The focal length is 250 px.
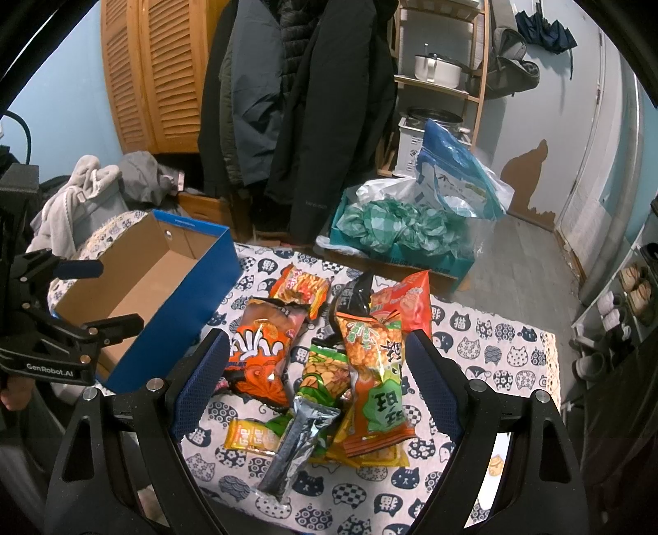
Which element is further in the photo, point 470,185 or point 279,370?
point 470,185

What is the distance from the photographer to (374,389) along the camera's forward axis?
0.223 meters

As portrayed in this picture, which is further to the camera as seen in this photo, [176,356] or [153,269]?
[153,269]

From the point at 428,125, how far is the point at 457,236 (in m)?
0.231

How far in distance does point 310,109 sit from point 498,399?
0.548m

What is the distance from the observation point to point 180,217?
418 millimetres

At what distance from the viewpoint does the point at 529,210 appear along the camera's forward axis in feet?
4.065

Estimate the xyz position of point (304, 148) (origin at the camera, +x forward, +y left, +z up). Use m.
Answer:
(0.503, 0.031, 0.252)

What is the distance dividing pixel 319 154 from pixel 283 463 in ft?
1.725

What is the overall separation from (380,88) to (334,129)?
21.5 cm

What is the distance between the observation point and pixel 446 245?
0.474 metres

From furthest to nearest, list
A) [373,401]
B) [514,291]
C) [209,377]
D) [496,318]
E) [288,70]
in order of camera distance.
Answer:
1. [514,291]
2. [288,70]
3. [496,318]
4. [373,401]
5. [209,377]

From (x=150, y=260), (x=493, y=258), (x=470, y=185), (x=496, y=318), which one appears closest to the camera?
(x=496, y=318)

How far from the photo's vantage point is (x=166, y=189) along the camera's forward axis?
0.889 metres

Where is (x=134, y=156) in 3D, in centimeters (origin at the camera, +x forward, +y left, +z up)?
(77.4, 76.1, 45.7)

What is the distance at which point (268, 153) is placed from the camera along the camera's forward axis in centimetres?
66.7

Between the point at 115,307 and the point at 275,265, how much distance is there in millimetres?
359

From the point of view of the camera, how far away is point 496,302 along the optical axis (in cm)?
84.5

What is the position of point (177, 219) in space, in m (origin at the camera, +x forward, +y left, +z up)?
(0.425, 0.267, 0.089)

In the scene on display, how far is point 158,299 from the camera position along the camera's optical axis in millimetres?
422

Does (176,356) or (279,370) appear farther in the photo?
(176,356)

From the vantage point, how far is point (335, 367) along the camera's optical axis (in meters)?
0.282

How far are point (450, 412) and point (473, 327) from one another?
371 mm
